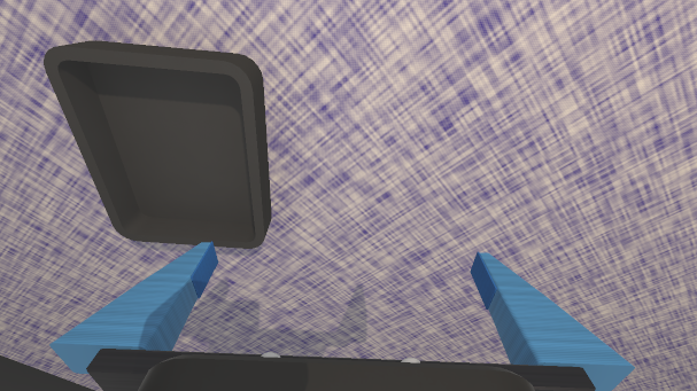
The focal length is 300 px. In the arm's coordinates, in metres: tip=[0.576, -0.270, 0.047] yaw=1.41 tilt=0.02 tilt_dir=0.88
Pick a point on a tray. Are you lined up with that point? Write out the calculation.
Tray: at (169, 139)
Spot straight below the gripper: (346, 145)
Error right in the image: about -0.124 m
Error up in the image: about 0.002 m
Image right, in the arm's axes = (cos(yaw), sin(yaw)) = (cos(1.41), sin(1.41)) = (0.160, 0.987)
Image up, in the arm's axes = (-sin(yaw), cos(yaw)) = (-0.987, 0.160)
Move = error right * image right + error up * image up = -0.124 * (0.160, 0.987) + 0.002 * (-0.987, 0.160) = (-0.022, -0.122) m
Goal = tip + move = (0.576, -0.270) + (-0.022, -0.122) = (0.554, -0.392) m
Length of the move = sqrt((-0.022)^2 + (-0.122)^2) = 0.124 m
Lined up (within 0.02 m)? 0.124 >= 0.02, so no
